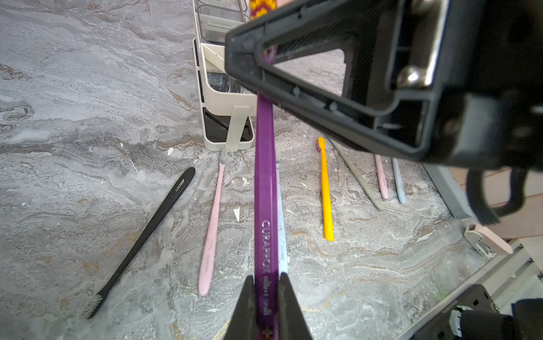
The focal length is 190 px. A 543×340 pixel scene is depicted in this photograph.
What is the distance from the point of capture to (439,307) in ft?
1.033

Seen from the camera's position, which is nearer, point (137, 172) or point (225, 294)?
point (225, 294)

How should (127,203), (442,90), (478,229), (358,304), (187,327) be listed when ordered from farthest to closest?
1. (478,229)
2. (358,304)
3. (127,203)
4. (187,327)
5. (442,90)

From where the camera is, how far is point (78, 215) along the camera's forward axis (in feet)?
0.726

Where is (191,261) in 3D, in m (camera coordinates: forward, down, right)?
(0.236, 0.101, -0.094)

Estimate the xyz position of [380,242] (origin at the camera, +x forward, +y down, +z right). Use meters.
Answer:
(0.328, 0.111, 0.197)

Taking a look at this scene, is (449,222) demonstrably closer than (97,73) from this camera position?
No

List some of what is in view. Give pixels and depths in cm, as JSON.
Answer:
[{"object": "toothbrush holder", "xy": [235, 123], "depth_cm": 24.8}, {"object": "purple toothbrush", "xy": [264, 176], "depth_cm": 7.9}, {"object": "bench", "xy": [88, 147], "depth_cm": 25.2}]

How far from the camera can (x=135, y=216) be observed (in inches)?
9.36

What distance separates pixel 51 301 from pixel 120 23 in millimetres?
411

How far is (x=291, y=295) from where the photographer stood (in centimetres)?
7.8

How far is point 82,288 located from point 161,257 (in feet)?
0.248

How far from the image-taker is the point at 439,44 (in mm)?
58

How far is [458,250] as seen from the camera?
1.237 feet

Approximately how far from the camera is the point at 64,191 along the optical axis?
0.743ft

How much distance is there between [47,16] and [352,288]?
0.632 m

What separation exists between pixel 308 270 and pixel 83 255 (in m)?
0.274

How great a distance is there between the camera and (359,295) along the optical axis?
0.282 m
